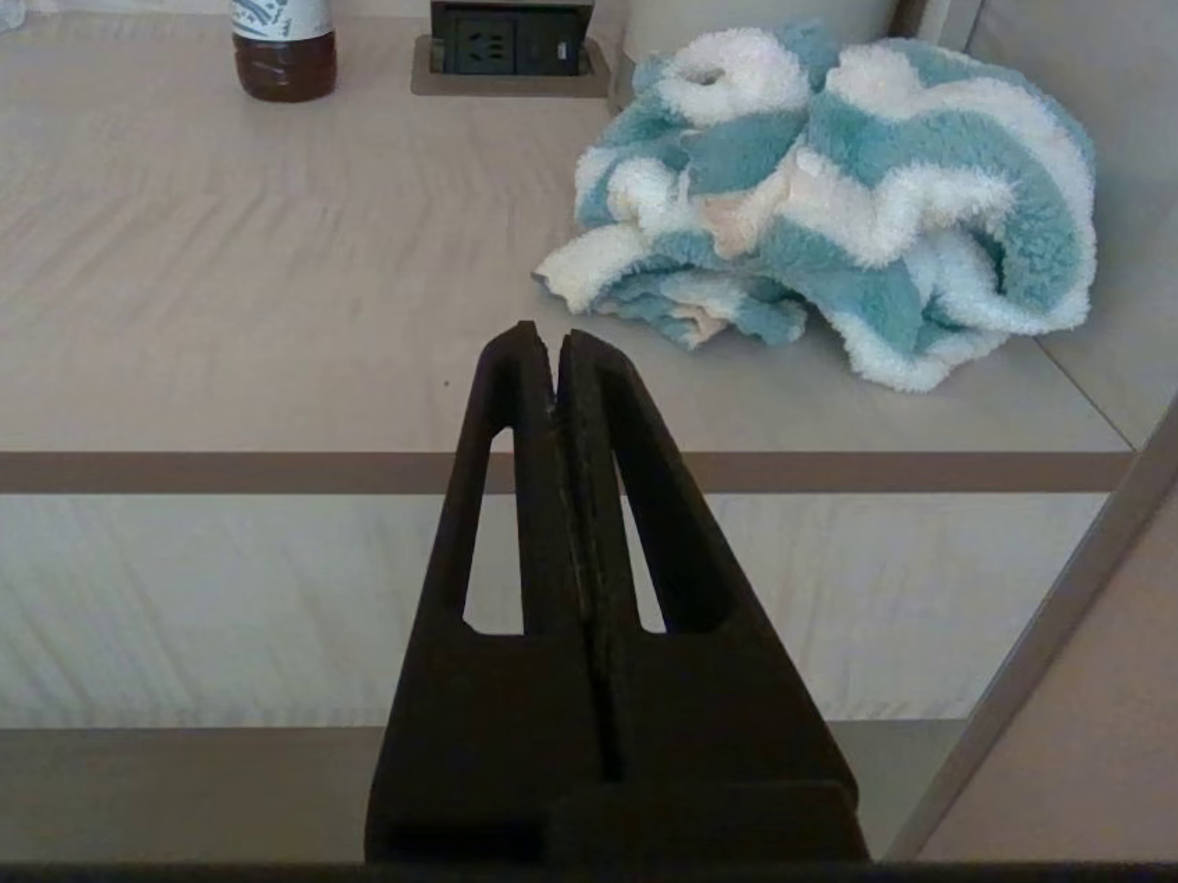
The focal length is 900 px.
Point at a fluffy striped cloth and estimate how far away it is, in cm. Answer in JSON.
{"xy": [853, 181], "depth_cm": 30.0}
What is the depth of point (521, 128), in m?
0.54
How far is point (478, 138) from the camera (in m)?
0.53
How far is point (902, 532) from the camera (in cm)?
32.9
